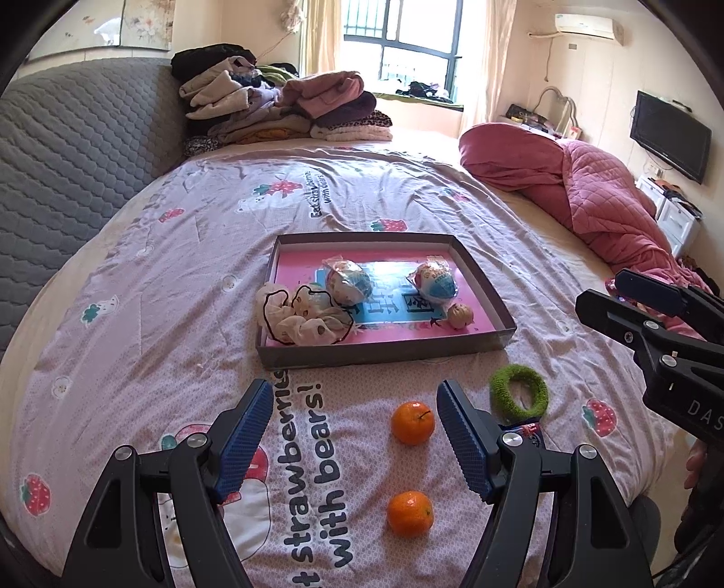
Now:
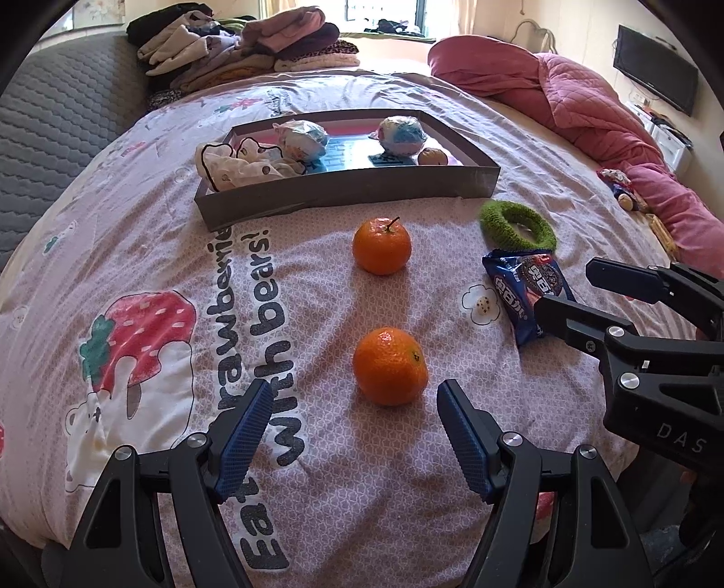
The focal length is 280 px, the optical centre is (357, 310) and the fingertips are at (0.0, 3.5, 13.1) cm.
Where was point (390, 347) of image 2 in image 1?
[413, 509]
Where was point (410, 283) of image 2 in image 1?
[429, 450]
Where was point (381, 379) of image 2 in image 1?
[405, 526]
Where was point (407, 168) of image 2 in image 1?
[438, 333]
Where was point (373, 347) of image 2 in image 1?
[402, 508]
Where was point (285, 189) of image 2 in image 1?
[336, 351]
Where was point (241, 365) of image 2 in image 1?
[308, 504]
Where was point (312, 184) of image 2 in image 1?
[359, 349]
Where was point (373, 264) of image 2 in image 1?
[406, 439]
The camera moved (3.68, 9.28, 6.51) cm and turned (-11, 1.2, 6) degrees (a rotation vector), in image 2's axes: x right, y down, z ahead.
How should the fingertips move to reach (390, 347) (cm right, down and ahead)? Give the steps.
In image 1: (413, 509)
Lens distortion: too large to triangulate
Depth by eye ≈ 13.0 cm
Right of the camera = (x - centre x) * depth / focal length = (390 - 357) * 13.0 / 280 = 1.5 cm
Down from the camera = (y - centre y) * depth / focal length = (347 - 310) * 13.0 / 280 = 1.7 cm
Offset = (right, down, depth) - fingertips = (1.5, 1.7, 13.0) - (0.0, 3.5, 13.1) = (1.5, -1.8, -0.1) cm
Between the fingers? maybe
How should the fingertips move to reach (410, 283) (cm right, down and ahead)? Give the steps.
In image 1: (429, 450)
Lens distortion: too large to triangulate
Depth by eye ≈ 18.2 cm
Right of the camera = (x - centre x) * depth / focal length = (410 - 357) * 18.2 / 280 = 3.4 cm
Down from the camera = (y - centre y) * depth / focal length = (283 - 310) * 18.2 / 280 = -1.8 cm
Offset = (right, down, depth) - fingertips = (3.4, -1.8, 18.2) - (0.0, 3.5, 13.1) = (3.4, -5.3, 5.1) cm
Between the fingers? no
